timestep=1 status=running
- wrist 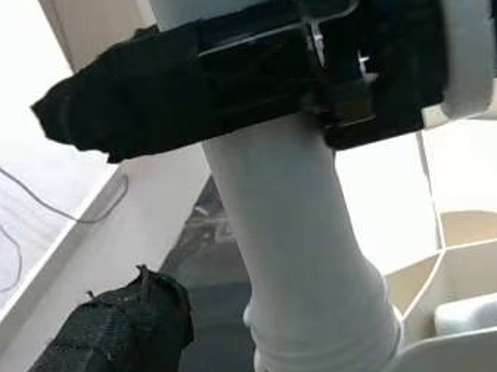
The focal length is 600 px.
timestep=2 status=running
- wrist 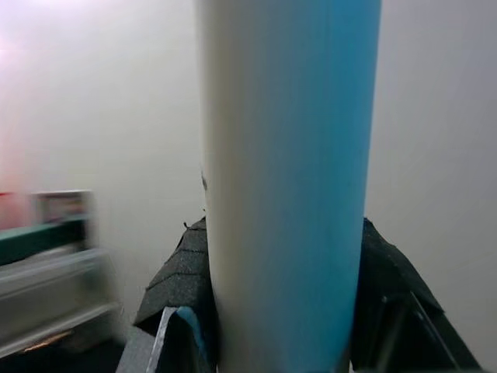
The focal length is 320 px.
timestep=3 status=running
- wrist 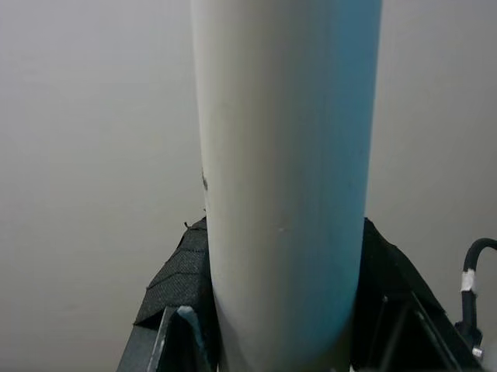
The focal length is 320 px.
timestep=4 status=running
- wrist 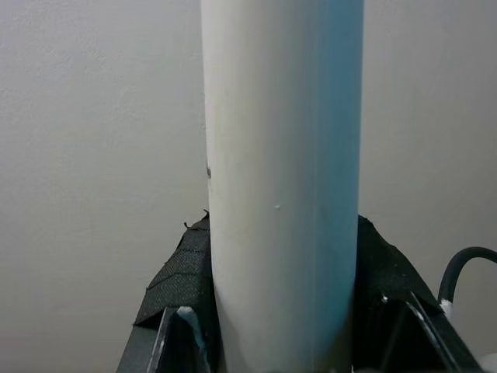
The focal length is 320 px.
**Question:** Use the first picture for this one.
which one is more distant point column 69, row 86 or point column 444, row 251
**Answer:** point column 444, row 251

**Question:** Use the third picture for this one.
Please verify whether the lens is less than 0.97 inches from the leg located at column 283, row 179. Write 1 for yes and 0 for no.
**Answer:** 0

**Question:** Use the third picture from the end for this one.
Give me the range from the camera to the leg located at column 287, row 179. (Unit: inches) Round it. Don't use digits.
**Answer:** two inches

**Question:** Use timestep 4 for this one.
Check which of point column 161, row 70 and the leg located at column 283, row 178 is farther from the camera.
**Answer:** point column 161, row 70

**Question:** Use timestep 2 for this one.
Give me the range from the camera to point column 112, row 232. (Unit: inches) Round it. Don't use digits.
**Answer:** thirty-two inches

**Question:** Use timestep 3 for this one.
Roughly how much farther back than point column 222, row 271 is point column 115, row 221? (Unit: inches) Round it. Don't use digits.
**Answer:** thirteen inches

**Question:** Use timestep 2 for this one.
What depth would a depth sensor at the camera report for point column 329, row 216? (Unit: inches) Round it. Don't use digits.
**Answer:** two inches

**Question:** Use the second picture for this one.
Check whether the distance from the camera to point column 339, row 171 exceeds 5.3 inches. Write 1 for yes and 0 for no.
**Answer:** 0

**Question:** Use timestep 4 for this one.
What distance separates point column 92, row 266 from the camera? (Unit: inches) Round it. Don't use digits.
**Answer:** fifteen inches

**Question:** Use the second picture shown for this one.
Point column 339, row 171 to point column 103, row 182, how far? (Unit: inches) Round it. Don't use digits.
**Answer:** thirty-three inches

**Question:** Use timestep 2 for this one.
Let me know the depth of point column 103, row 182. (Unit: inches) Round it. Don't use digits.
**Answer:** thirty-one inches

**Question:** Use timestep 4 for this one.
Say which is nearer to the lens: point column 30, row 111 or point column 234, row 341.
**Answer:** point column 234, row 341

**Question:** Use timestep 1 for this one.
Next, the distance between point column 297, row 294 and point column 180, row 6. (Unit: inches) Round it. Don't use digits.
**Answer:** four inches

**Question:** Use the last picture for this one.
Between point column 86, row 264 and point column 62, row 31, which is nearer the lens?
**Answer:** point column 62, row 31

